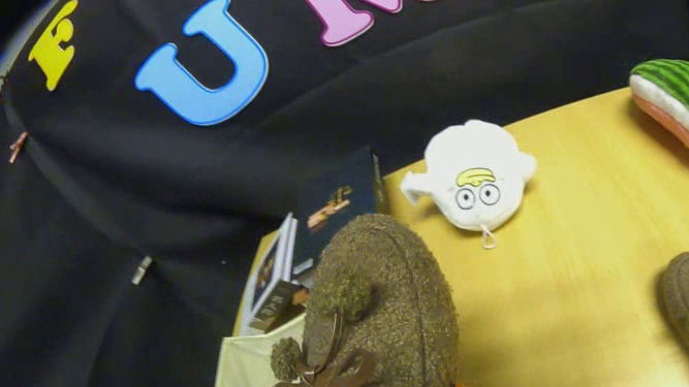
Less than 100 mm from the camera: is that where the yellow table at pixel column 585, row 312 is? (Y/N) -> N.
please estimate depth for the spot at pixel column 599, row 318 -> 262 mm.
The spot at pixel column 541, row 333 — depth? -> 298 mm.
Please identify which of the white plush toy at pixel column 474, row 176 and the spot at pixel column 283, row 300 is nearest the camera. -> The white plush toy at pixel column 474, row 176.
At what distance from the camera does the spot at pixel column 244, row 165 appear? -> 868 mm.
